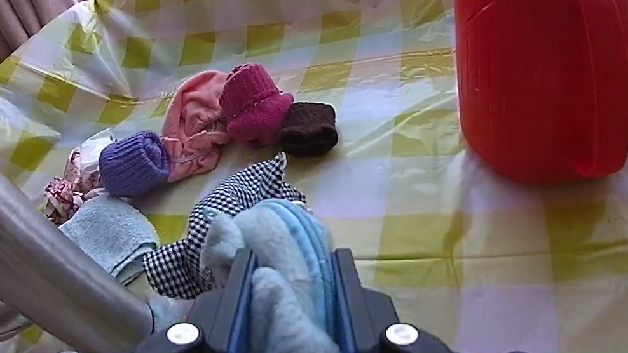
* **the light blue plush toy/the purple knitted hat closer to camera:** The light blue plush toy.
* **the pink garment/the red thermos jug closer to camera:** The red thermos jug.
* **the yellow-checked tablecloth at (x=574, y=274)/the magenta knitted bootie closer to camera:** The yellow-checked tablecloth.
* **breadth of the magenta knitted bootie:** 6 centimeters.
